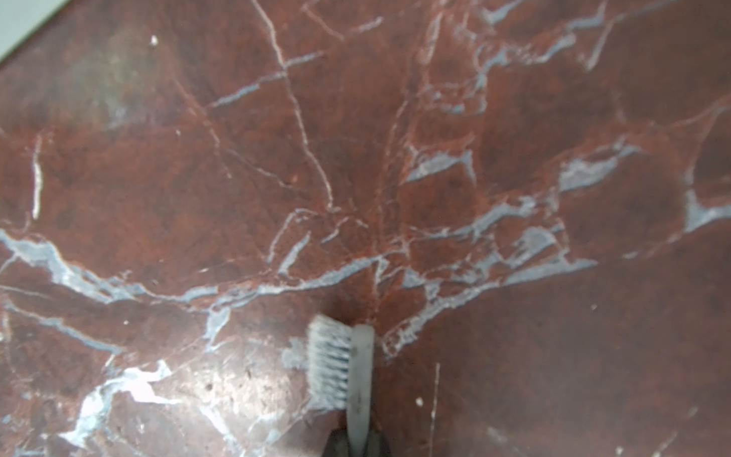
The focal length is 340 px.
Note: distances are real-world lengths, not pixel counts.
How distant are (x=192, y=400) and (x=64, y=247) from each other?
0.052 metres

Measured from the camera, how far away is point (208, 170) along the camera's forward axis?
0.085m

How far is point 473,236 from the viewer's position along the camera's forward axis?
85 mm

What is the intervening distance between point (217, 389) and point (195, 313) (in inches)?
0.86

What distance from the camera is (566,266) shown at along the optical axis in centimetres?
8.6

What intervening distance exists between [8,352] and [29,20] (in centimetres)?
8.5

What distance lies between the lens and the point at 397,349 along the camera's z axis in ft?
0.295

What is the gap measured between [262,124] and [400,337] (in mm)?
62

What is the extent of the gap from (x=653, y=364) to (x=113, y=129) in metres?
0.149

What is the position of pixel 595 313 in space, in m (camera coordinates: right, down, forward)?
(0.059, 0.021, 0.087)

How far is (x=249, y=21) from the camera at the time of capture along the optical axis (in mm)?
80

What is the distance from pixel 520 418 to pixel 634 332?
0.036 meters

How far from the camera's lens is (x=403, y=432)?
0.093 m

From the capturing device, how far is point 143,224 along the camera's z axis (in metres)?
0.087

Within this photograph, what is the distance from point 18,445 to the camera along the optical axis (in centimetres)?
9.7

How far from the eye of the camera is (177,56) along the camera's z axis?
82 millimetres

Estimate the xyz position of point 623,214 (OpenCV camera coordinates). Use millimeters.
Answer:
(62, -3, 84)

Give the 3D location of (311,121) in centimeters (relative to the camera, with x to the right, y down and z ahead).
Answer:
(-1.3, -2.4, 8.3)
